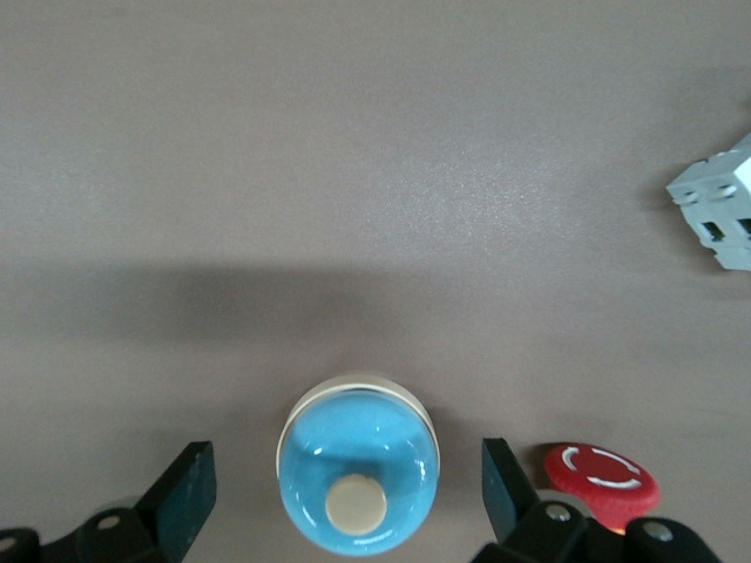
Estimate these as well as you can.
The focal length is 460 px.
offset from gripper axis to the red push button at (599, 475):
Right 9.1 centimeters and down 1.0 centimeters
